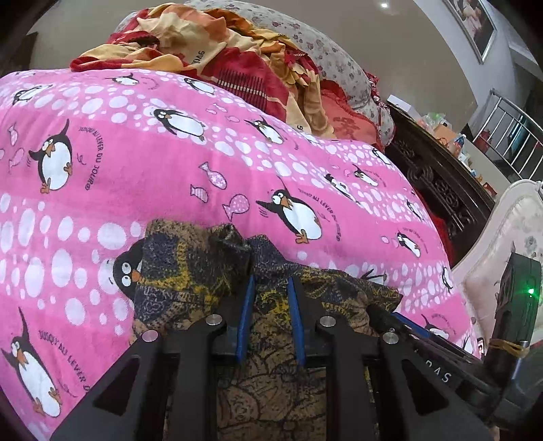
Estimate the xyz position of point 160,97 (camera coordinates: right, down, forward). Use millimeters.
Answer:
(-108, -126, 155)

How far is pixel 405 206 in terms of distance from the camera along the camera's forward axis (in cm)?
28.9

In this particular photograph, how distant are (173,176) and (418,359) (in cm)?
15.1

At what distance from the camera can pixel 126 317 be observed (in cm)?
7.4

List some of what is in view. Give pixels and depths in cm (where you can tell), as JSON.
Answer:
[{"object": "floral pillow", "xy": [326, 58], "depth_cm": 57.1}, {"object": "white padded panel", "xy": [516, 231]}, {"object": "pink penguin blanket", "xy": [170, 170], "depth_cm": 11.5}]

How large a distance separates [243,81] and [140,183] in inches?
19.20

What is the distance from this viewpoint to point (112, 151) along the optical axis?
0.321 ft

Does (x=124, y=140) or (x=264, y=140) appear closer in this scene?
(x=124, y=140)

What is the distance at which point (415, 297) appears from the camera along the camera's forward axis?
194 mm

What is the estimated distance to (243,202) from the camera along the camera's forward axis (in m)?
0.133

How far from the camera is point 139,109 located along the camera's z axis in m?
0.126

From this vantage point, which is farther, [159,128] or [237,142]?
[237,142]

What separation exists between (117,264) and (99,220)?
2.6cm

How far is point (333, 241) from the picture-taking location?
0.153 metres

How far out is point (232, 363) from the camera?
0.061 metres

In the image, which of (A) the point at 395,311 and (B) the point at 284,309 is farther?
(A) the point at 395,311

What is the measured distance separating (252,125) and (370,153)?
0.256 meters

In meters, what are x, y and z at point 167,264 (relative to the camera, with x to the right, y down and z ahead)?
(-0.046, 0.017, 0.084)
